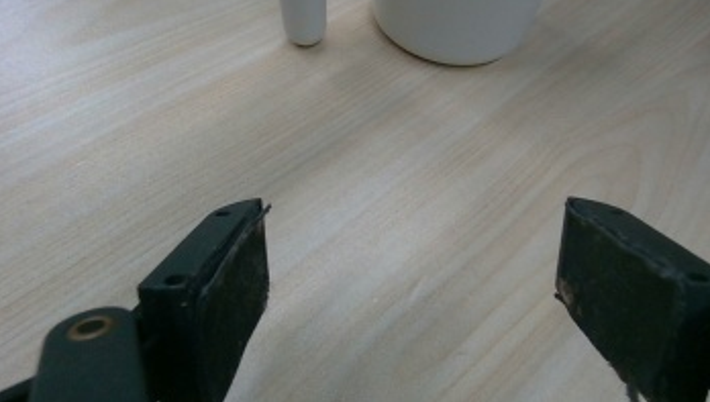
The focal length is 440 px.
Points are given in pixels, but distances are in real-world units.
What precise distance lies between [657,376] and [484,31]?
0.455ft

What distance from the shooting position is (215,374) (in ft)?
0.221

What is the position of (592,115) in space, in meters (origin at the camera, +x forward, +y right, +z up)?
(0.174, 0.097, 0.035)

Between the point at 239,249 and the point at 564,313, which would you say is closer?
the point at 239,249

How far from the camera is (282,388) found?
11.6 centimetres

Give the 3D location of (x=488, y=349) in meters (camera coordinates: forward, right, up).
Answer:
(0.123, 0.038, -0.042)

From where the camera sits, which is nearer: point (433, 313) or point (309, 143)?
point (433, 313)

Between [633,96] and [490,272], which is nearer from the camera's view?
[490,272]

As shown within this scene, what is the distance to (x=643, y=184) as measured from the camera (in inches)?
6.15

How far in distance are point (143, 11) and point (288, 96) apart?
0.080 meters

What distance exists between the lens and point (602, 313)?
0.081m

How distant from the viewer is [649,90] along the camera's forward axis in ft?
0.602

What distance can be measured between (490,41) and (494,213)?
7.5cm

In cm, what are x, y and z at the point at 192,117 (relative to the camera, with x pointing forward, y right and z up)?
(16.2, -5.8, 3.0)

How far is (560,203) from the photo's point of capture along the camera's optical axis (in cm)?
15.0

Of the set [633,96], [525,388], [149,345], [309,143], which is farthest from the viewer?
[633,96]

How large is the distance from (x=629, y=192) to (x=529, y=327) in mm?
68

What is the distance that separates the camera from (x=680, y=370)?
6.5 cm

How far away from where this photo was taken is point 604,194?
0.502ft

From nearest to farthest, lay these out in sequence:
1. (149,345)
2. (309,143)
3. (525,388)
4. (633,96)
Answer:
(149,345) → (525,388) → (309,143) → (633,96)

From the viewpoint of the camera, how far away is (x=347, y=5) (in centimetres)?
20.2

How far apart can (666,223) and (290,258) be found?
0.423 ft

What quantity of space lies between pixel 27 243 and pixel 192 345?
101mm
